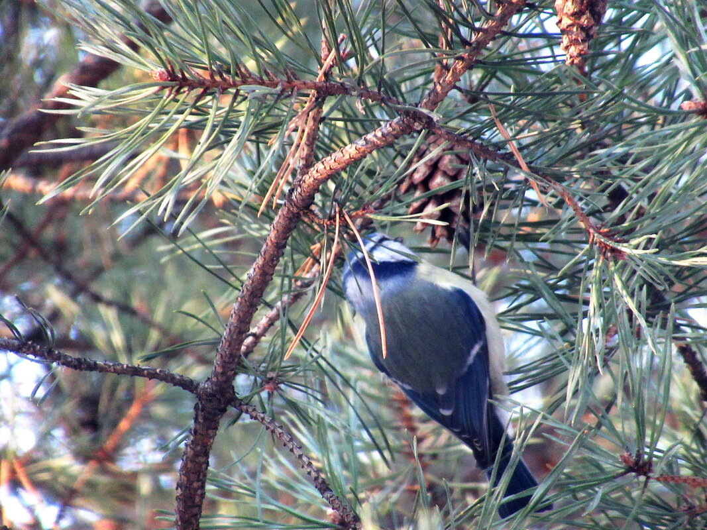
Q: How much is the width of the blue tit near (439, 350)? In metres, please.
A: Best guess: 0.047 m.
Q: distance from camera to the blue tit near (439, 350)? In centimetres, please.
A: Depth: 39.9 cm.
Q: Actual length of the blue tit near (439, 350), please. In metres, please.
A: 0.121 m.
